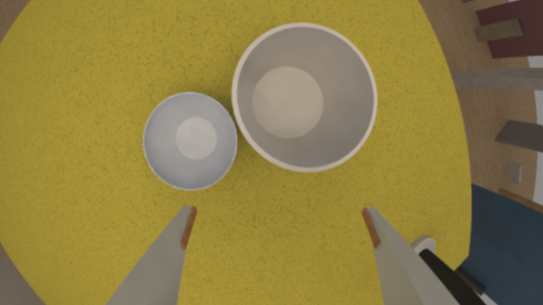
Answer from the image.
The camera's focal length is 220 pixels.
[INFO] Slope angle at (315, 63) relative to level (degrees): 76 deg
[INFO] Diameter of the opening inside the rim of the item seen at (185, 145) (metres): 0.106 meters
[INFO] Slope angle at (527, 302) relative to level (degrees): 90 deg
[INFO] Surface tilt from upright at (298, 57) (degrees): 14 deg
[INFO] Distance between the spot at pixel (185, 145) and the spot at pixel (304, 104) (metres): 0.161 meters
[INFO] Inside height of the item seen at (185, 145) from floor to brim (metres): 0.043 meters
